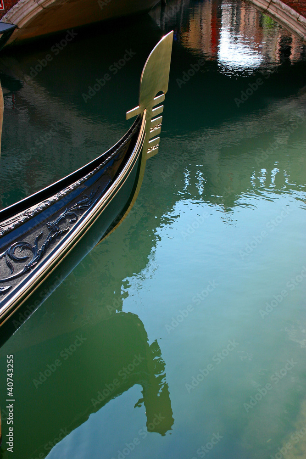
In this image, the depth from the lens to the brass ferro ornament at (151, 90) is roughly three hundred eight centimetres.
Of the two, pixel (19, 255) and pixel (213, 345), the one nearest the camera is pixel (19, 255).
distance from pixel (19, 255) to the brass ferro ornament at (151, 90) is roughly one hundred eight centimetres
